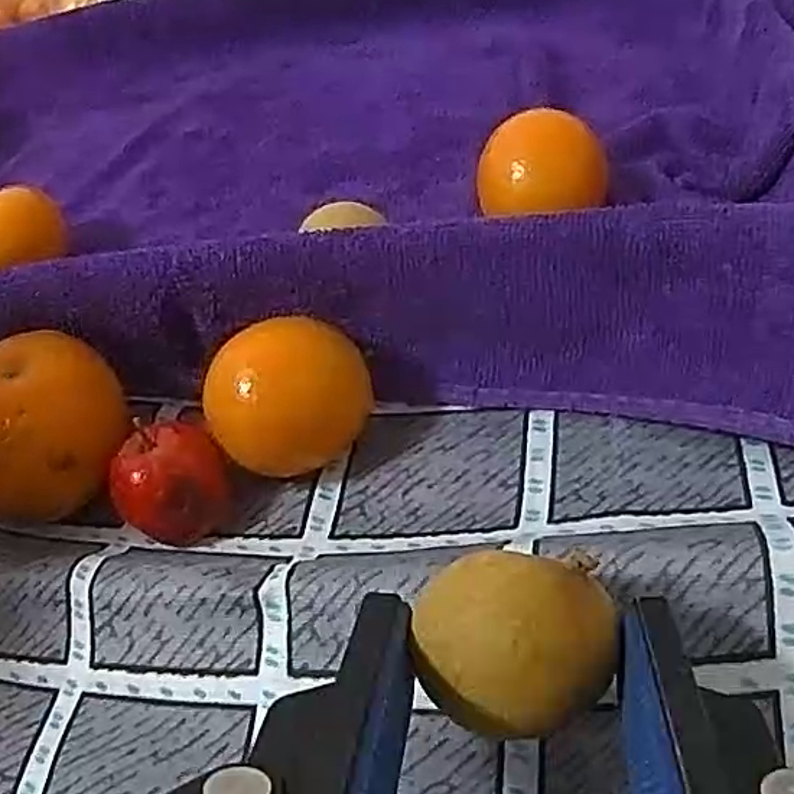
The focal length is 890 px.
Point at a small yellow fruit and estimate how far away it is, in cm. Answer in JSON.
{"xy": [517, 644], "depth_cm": 10.6}
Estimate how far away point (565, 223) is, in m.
0.17
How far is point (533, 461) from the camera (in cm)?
17.5
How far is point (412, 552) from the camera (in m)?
0.16
